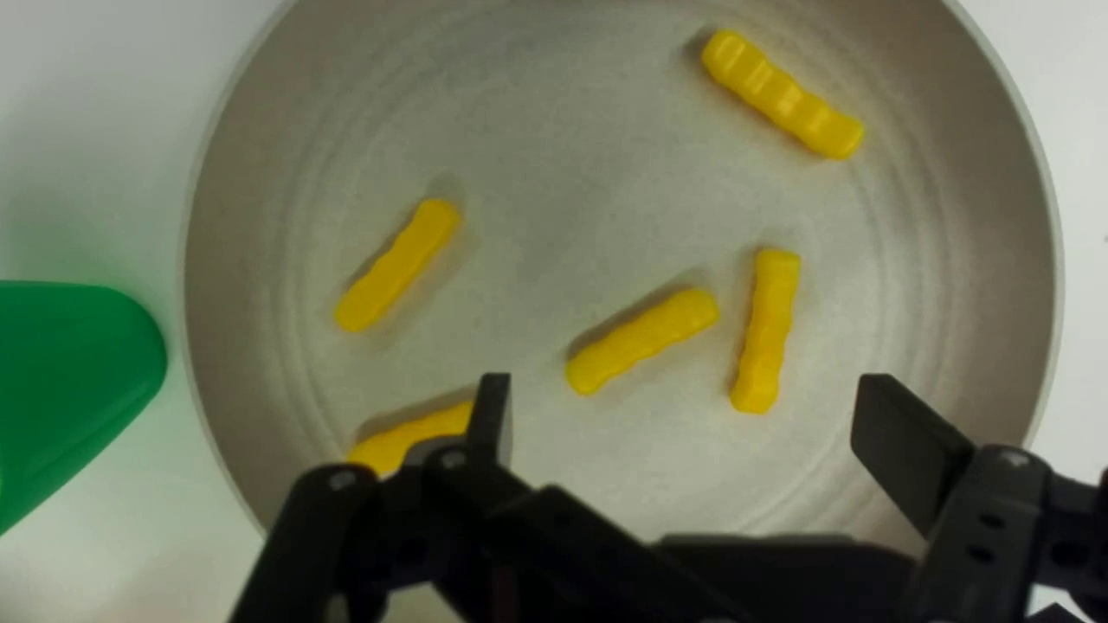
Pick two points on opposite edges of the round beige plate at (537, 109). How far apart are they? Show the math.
Real span ≈ 24.8 cm
Edge pixels: (186, 273), (1058, 273)
Apparent span = 1058 - 186 = 872 px
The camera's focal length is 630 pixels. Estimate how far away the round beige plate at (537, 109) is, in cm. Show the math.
Depth = focal length × real span / apparent span = 630 × 24.8 / 872 = 17.9 cm
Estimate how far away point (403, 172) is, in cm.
20.6
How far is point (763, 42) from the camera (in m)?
0.188
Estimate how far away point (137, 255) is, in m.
0.227
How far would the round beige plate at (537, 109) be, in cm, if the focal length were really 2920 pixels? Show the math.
Depth = focal length × real span / apparent span = 2920 × 24.8 / 872 = 83.0 cm
